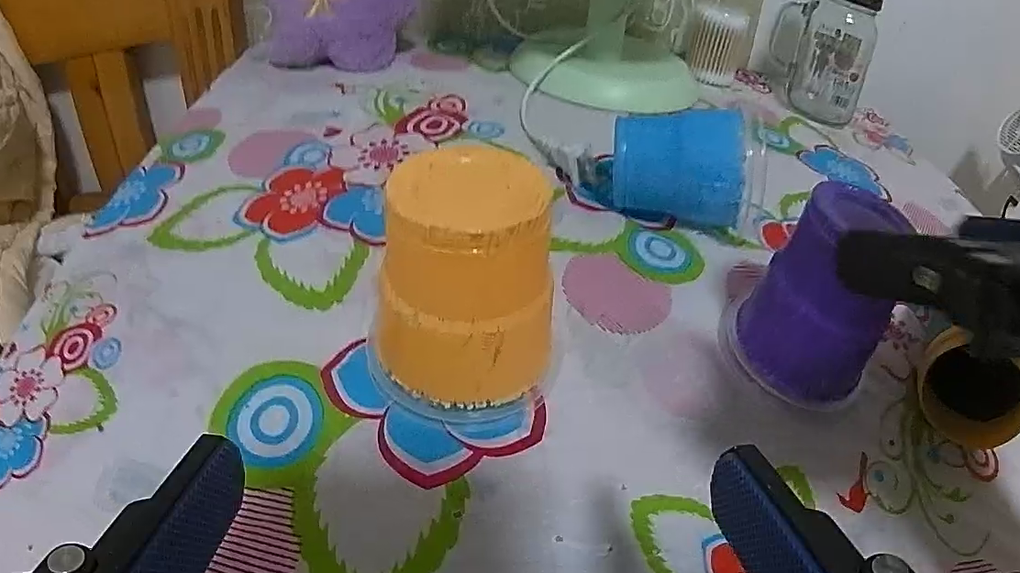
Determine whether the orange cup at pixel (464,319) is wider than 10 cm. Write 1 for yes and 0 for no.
0
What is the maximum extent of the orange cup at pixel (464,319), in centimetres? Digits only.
9.1
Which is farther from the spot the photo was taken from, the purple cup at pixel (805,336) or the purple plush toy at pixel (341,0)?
purple plush toy
